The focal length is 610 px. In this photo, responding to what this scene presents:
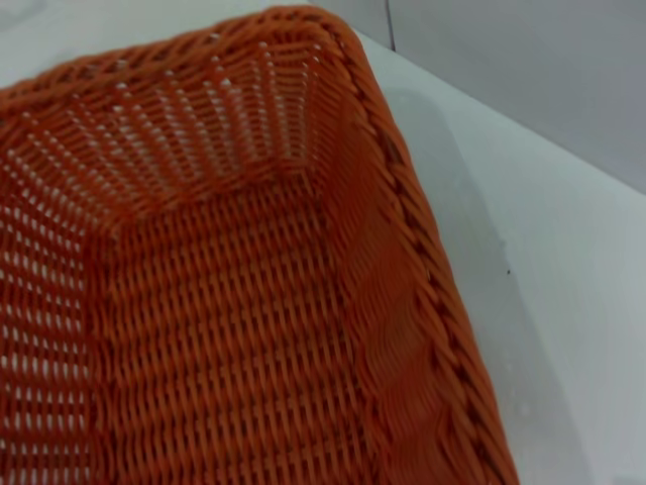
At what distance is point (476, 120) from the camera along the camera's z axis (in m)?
0.392

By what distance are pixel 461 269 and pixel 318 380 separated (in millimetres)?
103

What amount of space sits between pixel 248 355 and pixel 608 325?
193mm

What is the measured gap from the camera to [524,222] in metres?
0.356

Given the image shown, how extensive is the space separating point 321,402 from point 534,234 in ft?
0.503

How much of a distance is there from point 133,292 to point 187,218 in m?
0.057

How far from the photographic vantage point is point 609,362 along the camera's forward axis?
0.314m

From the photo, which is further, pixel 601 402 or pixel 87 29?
pixel 87 29

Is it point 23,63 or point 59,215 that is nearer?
point 59,215

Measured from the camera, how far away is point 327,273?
0.358 metres

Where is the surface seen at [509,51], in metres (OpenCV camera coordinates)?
(0.098, -0.105, 0.337)

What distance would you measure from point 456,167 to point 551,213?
0.207 feet

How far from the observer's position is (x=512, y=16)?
314mm

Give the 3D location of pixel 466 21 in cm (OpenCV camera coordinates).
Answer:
(7.7, -12.4, 34.5)

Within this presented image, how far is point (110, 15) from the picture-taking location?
49.5 cm

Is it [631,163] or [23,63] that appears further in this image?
[23,63]

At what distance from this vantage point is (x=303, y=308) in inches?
13.81

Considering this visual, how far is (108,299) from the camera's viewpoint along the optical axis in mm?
379

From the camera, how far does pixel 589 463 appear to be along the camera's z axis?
0.971 feet

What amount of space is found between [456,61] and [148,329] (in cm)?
24.9

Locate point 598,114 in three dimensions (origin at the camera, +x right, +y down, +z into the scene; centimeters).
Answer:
(14.0, -6.8, 32.2)
